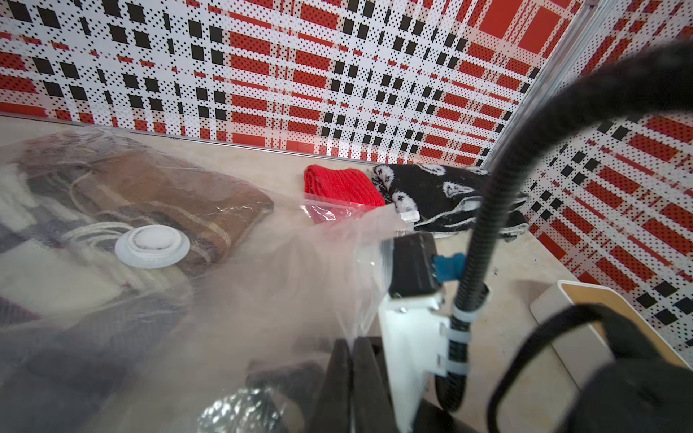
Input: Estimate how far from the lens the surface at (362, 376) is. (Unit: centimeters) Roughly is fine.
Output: 7 centimeters
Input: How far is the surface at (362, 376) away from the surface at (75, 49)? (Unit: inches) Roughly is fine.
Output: 24 inches
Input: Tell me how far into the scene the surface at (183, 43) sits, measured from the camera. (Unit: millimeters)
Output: 418 millimeters
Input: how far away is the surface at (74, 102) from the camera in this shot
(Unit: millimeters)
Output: 425 millimeters
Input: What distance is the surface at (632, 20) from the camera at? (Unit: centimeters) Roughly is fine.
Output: 49 centimeters
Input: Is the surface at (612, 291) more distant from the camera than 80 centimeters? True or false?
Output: false
